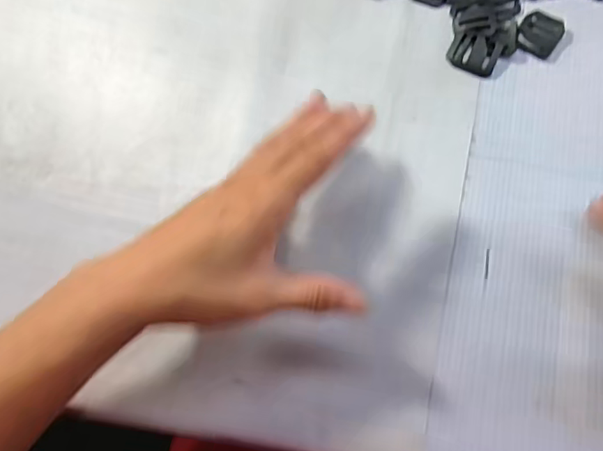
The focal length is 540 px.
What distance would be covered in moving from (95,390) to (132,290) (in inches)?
3.84

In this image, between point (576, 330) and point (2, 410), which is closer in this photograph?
point (2, 410)

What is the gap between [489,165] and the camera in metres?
0.34

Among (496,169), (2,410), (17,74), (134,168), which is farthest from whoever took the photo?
(17,74)

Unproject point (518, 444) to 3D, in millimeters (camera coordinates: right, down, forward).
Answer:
(113, 111, 289)

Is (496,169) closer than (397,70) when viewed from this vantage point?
Yes

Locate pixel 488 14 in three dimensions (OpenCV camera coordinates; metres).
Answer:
(0.136, -0.153, 0.363)

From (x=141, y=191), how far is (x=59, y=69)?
129mm

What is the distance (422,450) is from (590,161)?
0.656ft

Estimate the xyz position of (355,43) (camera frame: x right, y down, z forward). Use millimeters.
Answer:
(40, -135, 380)

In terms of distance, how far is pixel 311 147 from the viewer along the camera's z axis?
287 millimetres

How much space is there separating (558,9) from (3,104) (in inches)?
16.10

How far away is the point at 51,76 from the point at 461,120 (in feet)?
0.98

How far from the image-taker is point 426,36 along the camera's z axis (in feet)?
1.23

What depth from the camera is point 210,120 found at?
0.37 m

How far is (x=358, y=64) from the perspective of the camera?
1.229ft

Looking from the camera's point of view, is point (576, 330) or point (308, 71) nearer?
point (576, 330)

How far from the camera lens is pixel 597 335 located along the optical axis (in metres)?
0.30

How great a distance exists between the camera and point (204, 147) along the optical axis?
36.7cm

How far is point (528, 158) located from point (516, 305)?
95 mm

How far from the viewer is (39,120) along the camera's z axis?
0.39m

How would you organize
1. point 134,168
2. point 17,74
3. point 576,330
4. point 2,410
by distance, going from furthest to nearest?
point 17,74, point 134,168, point 576,330, point 2,410

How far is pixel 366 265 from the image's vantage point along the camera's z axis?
32.8cm
